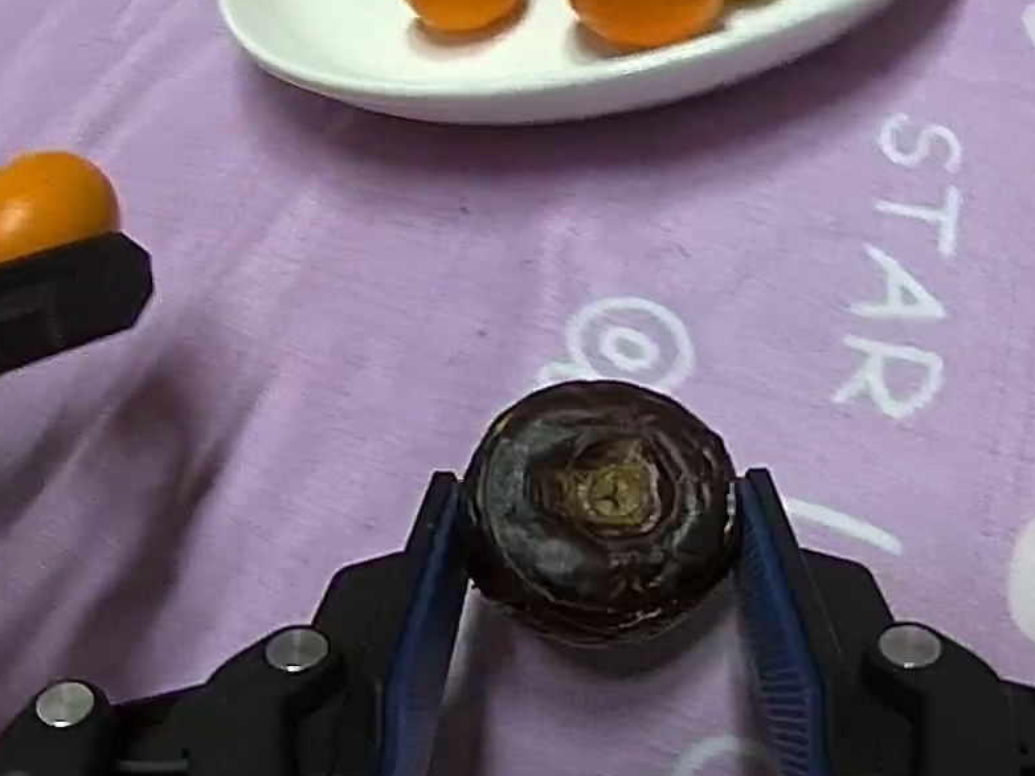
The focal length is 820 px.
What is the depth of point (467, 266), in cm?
18.8
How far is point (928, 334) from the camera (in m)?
0.157
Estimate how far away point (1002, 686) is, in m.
0.068
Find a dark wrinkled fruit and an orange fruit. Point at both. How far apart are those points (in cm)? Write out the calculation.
Dark wrinkled fruit: at (600, 497), depth ~ 10.8 cm
Orange fruit: at (33, 204), depth ~ 11.9 cm
Offset in the image plane ~ 11.1 cm
Depth offset = 11.9 - 10.8 = 1.1 cm
Distance = sqrt(offset in the image plane**2 + depth offset**2) = sqrt(11.1**2 + 1.1**2) = 11.2 cm
